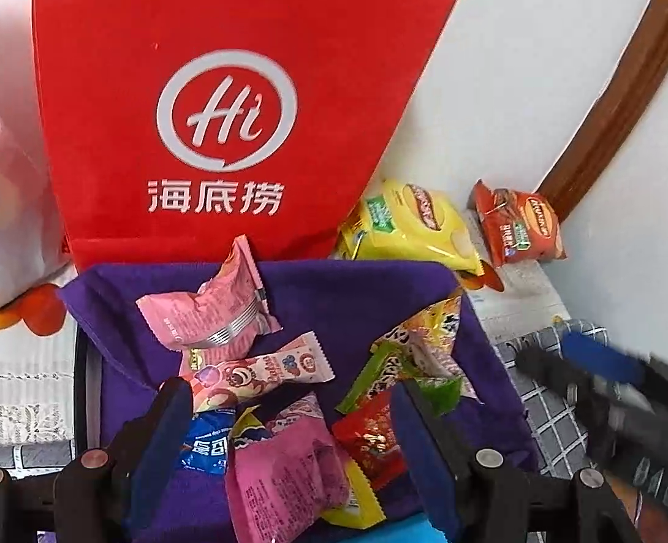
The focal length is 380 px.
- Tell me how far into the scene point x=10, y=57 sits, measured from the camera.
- 170 mm
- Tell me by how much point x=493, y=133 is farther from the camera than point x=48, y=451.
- 286 mm
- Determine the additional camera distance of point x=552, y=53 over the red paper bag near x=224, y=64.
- 190 mm
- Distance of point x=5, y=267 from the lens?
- 197 mm
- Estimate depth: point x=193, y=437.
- 203 mm
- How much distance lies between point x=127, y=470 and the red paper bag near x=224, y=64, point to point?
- 193 mm
